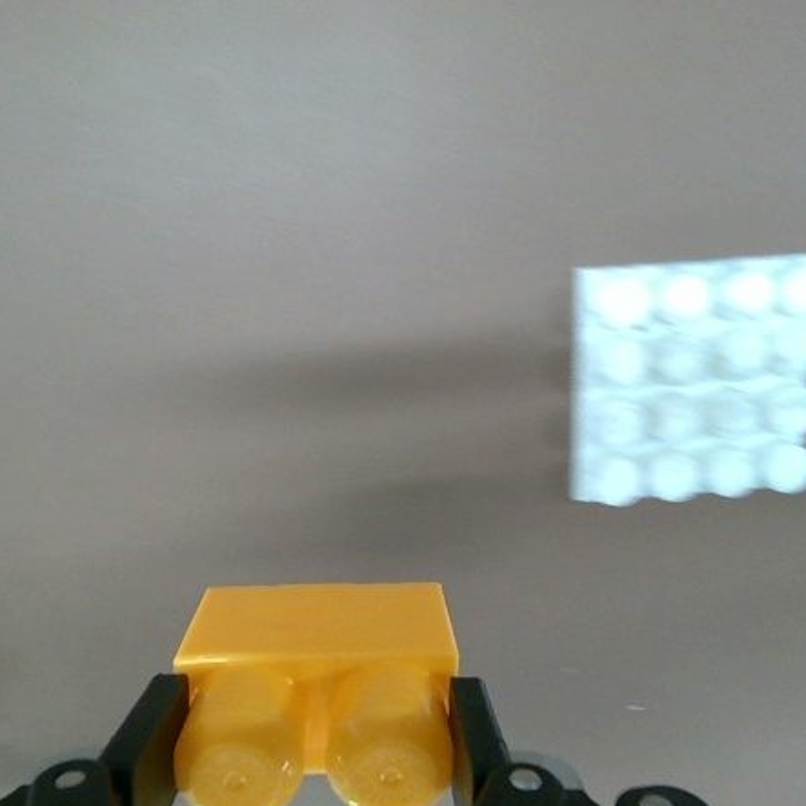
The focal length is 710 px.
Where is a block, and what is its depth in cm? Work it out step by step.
Position in the image: (703, 355)
Edges: (705, 262), (705, 492)
Size in pixels = 492 - 262 = 230 px
Physical size: about 12.3 cm
Distance from the camera = focal length * physical size / size in pixels = 710 * 12.3 / 230 = 38.0 cm
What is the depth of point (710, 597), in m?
0.426
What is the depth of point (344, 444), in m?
0.390
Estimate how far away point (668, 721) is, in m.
0.451
